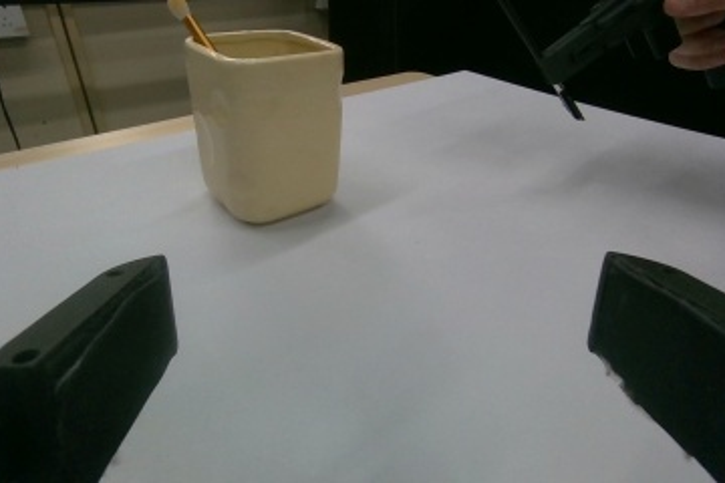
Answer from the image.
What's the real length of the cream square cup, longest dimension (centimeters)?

13.8

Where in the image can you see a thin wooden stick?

(188,23)

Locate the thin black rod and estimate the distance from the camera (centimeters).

(528,37), 33.1 cm

